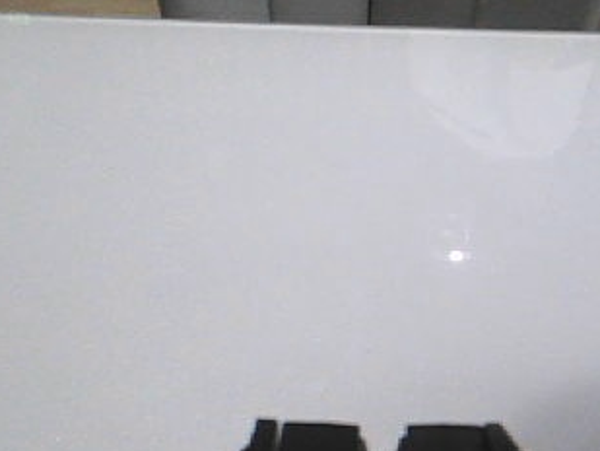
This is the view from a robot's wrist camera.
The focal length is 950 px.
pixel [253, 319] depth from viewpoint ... 528 mm.
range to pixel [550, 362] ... 494 mm.
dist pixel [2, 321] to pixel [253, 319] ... 133 mm.
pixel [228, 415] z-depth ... 469 mm.
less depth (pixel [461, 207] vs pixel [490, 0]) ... Pixel [461, 207].
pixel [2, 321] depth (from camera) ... 530 mm.
